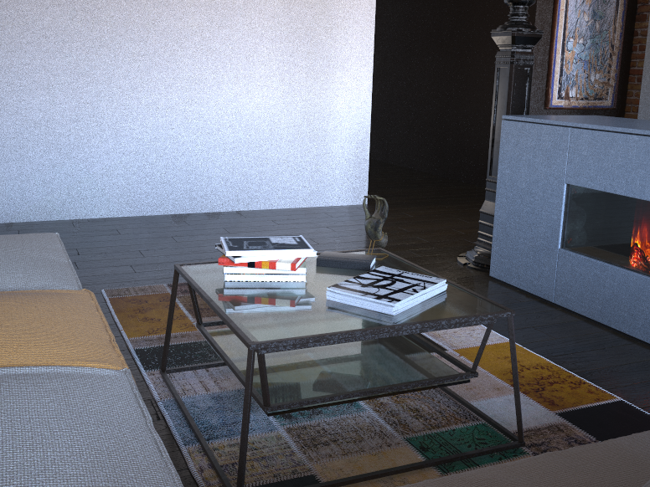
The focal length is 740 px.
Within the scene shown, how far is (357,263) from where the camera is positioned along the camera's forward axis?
2393 mm

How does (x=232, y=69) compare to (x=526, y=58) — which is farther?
(x=232, y=69)

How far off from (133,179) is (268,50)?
1.33 meters

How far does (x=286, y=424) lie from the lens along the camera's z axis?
7.22ft

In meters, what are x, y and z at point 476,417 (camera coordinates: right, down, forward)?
(0.46, 0.53, 2.29)

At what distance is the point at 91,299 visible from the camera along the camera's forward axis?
218cm

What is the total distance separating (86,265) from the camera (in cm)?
387

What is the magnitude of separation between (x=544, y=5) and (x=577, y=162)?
3453mm

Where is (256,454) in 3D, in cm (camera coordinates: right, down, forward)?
(-19, 57, 202)

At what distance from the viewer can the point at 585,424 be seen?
2.26 m

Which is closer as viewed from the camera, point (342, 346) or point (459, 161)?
point (342, 346)

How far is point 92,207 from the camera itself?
5.04 m

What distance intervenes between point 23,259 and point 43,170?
8.36 feet

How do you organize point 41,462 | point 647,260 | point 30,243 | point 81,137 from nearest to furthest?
1. point 41,462
2. point 30,243
3. point 647,260
4. point 81,137

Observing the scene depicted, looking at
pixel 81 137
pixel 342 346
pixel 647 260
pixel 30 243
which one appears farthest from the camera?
pixel 81 137

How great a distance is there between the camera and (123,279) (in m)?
3.65

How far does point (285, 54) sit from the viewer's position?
211 inches

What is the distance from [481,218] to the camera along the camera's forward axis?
4161mm

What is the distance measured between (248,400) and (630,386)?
1.50 m

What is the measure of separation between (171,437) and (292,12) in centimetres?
389

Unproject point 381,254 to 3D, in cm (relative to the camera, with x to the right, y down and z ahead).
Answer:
(20, 4, 261)

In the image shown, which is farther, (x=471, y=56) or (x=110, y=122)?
(x=471, y=56)

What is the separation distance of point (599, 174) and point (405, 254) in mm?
1417
